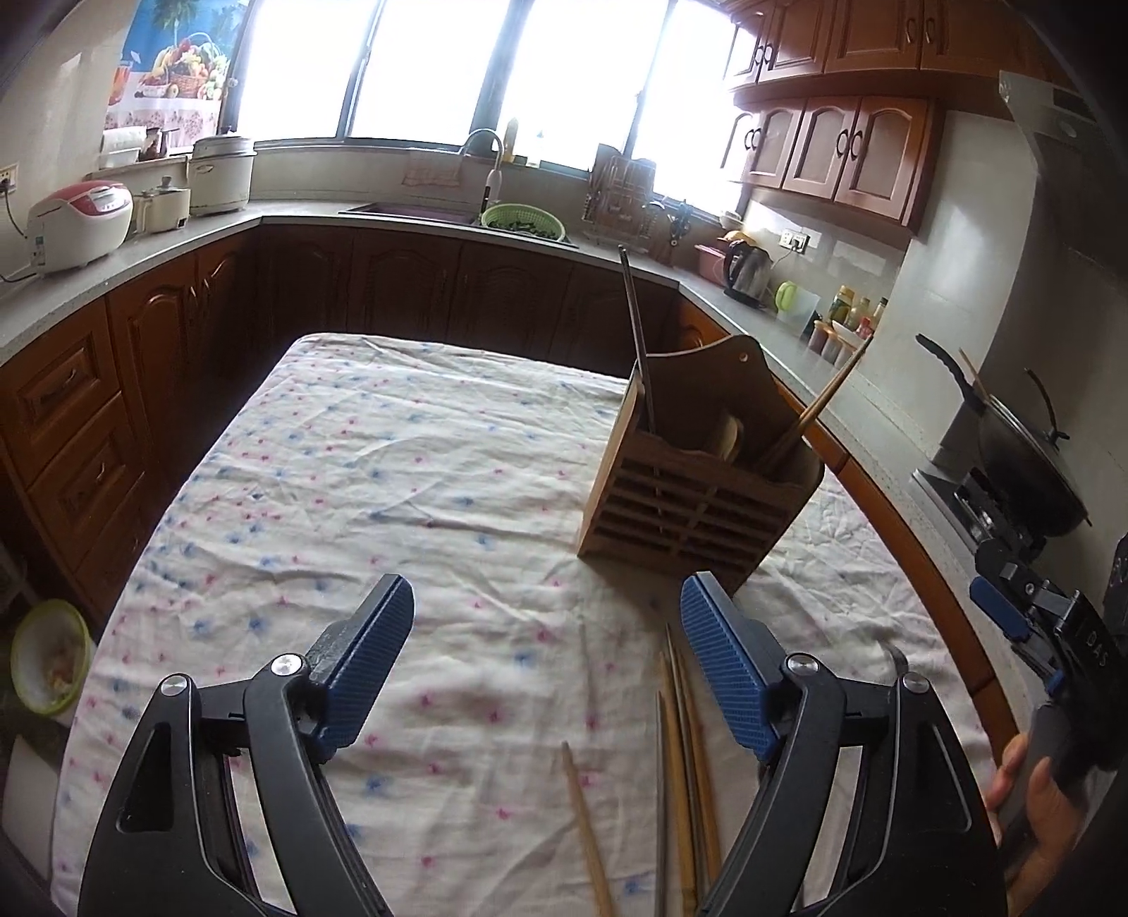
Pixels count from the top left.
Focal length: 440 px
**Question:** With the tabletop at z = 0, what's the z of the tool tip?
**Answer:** about 13.7 cm

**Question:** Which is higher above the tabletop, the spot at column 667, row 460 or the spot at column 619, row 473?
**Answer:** the spot at column 667, row 460

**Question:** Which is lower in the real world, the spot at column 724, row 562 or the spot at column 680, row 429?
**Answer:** the spot at column 724, row 562

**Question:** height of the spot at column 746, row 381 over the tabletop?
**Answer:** about 15.0 cm

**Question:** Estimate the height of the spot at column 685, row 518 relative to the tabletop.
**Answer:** about 6.1 cm

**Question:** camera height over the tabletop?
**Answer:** about 24.0 cm

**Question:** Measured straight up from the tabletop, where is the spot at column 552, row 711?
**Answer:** about 0.0 cm

